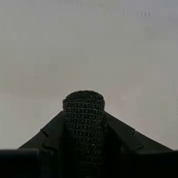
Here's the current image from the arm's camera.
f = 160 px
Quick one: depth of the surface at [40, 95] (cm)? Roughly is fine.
Somewhere near 31 cm.
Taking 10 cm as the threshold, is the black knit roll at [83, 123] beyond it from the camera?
No
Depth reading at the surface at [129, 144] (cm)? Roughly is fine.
Maybe 6 cm.
